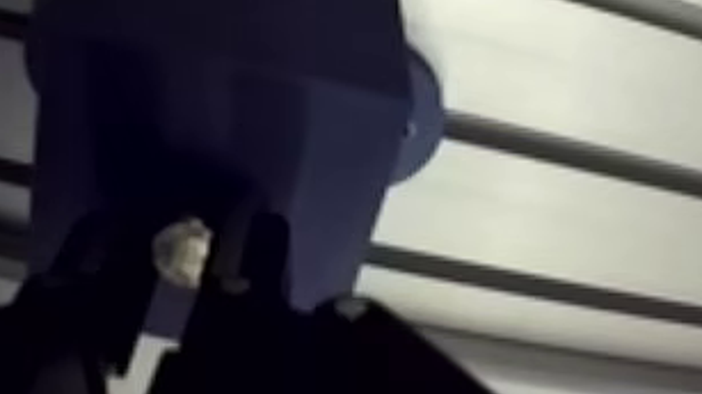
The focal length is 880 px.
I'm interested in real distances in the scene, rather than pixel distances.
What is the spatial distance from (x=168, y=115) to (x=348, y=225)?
4.3 cm

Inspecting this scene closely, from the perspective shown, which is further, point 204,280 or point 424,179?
point 424,179

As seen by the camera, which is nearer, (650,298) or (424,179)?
(424,179)

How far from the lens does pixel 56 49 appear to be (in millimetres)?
162

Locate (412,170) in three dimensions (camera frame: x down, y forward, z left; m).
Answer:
(-0.007, 0.246, -0.017)

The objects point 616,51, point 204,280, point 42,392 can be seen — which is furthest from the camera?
point 616,51

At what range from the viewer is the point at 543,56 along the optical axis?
24.0 cm

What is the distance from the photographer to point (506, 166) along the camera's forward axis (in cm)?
25.9

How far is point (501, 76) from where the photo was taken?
0.243 meters

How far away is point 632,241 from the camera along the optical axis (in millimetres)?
274

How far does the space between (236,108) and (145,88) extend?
0.018 metres

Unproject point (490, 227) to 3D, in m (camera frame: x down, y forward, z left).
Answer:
(0.010, 0.271, -0.043)

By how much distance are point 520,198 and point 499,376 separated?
2.60 inches

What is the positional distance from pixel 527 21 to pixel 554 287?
0.099 metres

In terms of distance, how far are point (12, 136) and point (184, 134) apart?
10.9 centimetres

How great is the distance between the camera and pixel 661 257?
0.278 m

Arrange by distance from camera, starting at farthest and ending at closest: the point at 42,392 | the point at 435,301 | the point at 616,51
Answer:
the point at 435,301 → the point at 616,51 → the point at 42,392

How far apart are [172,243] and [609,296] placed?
0.175 metres

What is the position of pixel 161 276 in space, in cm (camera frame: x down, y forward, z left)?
(1.7, 18.8, 4.1)

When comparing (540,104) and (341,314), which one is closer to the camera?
(341,314)

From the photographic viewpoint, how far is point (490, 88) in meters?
0.245

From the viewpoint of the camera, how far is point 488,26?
9.27 inches

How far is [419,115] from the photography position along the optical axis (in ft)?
0.778
